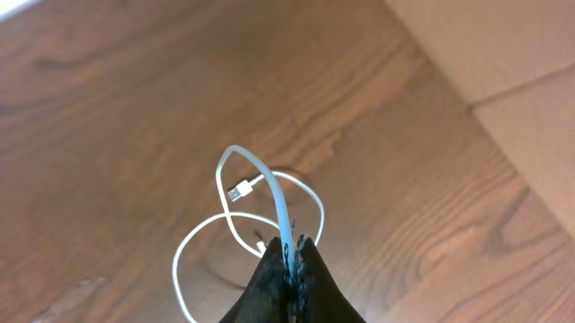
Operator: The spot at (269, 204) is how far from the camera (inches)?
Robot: 13.1 inches
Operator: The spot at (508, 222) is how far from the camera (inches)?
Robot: 14.2 inches
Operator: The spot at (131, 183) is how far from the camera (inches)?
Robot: 12.6 inches
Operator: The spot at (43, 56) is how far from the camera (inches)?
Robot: 12.9 inches
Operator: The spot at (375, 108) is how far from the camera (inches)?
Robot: 14.2 inches
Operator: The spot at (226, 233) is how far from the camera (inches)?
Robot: 12.8 inches
